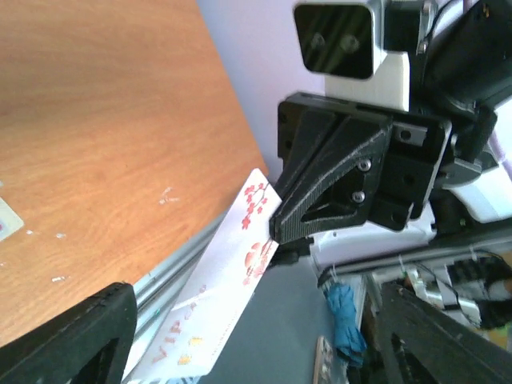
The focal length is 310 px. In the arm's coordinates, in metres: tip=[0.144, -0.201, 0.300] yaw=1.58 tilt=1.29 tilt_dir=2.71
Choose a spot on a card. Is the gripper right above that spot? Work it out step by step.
Card: pixel (190, 339)
Where the gripper would land: (170, 314)
Gap right in the picture: about 0.020 m
Gap up in the picture: about -0.005 m
Picture right, in the arm's axes = (cos(yaw), sin(yaw)) = (cos(1.58), sin(1.58)) = (-0.009, 1.000)
Picture up, in the arm's axes = (-sin(yaw), cos(yaw)) = (-1.000, -0.009)
Move = gap right * picture right + gap up * picture up = 0.020 * (-0.009, 1.000) + (-0.005) * (-1.000, -0.009) = (0.005, 0.020) m
Goal = tip + move = (0.144, -0.201) + (0.005, 0.020) = (0.149, -0.181) m
Distance to move = sqrt(0.005^2 + 0.020^2) = 0.021 m
Lined up (within 0.02 m)? 0.021 >= 0.02, so no
